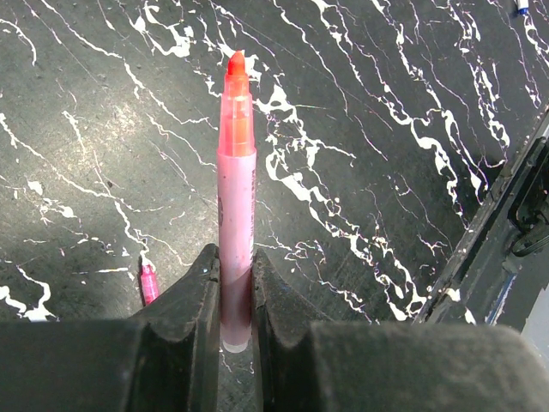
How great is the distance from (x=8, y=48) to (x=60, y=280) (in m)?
0.136

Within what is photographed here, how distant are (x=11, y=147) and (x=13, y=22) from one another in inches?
2.84

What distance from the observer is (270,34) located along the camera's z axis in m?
0.292

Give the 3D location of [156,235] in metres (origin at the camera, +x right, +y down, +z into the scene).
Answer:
(-0.078, 0.019, 0.237)

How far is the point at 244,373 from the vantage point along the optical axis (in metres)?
0.266

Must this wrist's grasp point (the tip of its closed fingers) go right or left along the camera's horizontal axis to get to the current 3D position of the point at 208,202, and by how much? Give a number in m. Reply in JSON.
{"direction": "left", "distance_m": 0.031}

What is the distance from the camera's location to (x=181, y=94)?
0.251 meters

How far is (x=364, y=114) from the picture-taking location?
0.341 m

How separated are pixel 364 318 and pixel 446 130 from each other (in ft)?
0.705

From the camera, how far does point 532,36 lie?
502 mm

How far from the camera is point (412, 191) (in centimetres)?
36.9

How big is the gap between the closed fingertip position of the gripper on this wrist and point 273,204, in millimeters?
139

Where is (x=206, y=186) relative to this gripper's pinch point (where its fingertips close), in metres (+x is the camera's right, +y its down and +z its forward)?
(-0.033, -0.033, 0.109)

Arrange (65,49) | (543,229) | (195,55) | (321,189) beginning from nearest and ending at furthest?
(65,49)
(195,55)
(321,189)
(543,229)

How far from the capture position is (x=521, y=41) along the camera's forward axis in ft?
1.601

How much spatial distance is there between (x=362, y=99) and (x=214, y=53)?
5.63 inches

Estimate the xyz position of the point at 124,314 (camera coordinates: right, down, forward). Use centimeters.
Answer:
(-9.4, 6.8, 22.4)

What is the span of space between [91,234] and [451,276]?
0.348 metres

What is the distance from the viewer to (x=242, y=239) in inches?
4.28

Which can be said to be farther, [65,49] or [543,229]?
[543,229]

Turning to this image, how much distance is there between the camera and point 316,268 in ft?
0.998

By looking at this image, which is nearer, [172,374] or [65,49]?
[172,374]

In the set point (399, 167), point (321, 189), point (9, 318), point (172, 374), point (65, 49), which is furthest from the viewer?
point (399, 167)

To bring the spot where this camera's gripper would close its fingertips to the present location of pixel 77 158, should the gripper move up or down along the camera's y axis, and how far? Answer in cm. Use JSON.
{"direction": "up", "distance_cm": 4.8}

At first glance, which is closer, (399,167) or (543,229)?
(399,167)

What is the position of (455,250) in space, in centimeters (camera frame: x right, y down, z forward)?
(18.8, 4.6, 40.1)

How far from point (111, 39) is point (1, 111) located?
0.080 metres
